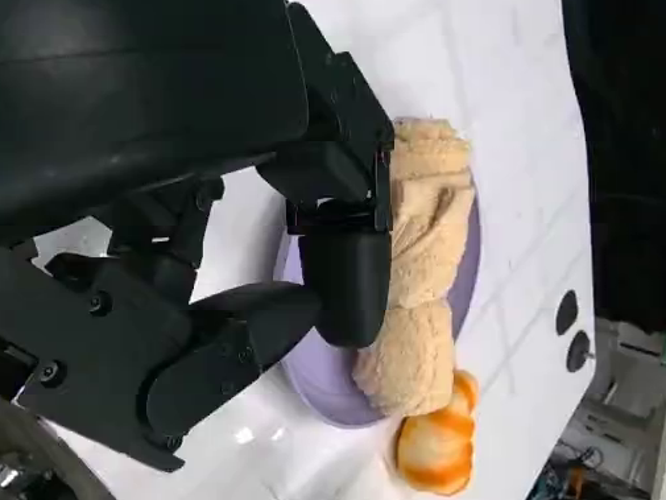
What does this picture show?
A black robotic gripper reaches over a crumpled tan cloth on a purple plate, with a bread-like orange and cream item beside it on a white surface.
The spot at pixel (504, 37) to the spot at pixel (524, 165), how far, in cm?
12.3
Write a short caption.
A black gripper above a tan cloth on a purple plate.
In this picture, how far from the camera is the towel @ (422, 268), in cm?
29.7
